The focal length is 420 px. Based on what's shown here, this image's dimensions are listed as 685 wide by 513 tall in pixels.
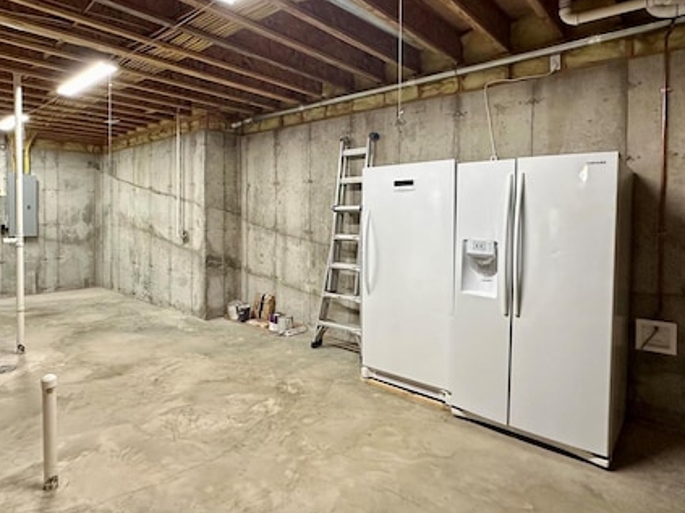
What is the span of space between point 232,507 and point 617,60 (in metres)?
3.96

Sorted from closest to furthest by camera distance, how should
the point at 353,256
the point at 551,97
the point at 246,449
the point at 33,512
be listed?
the point at 33,512 < the point at 246,449 < the point at 551,97 < the point at 353,256

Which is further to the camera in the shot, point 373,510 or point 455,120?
point 455,120

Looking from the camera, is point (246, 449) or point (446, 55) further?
point (446, 55)

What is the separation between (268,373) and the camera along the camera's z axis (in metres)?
4.05

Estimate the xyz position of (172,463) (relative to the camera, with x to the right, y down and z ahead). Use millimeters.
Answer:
(-1039, 1240, 2575)

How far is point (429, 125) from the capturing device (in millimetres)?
4203

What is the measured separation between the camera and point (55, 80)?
424 cm

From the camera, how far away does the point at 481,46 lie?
3.82 m

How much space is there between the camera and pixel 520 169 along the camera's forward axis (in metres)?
2.84

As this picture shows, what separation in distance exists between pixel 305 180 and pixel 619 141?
329cm

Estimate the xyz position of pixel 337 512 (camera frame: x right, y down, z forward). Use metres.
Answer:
(-0.04, 1.28, 2.23)

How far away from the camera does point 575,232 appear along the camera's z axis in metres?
2.71

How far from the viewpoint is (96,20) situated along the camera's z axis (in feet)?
9.36

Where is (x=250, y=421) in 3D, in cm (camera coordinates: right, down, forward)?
(-69, 118, 311)

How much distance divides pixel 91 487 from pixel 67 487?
0.44ft

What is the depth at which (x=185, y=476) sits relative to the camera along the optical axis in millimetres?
2459

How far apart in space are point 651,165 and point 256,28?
3.06 meters

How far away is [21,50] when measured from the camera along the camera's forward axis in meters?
3.61

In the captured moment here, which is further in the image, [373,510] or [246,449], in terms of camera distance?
[246,449]

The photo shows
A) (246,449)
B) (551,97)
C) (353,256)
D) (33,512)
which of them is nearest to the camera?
(33,512)

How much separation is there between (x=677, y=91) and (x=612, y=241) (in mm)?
1384

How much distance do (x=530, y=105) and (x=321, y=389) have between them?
302cm
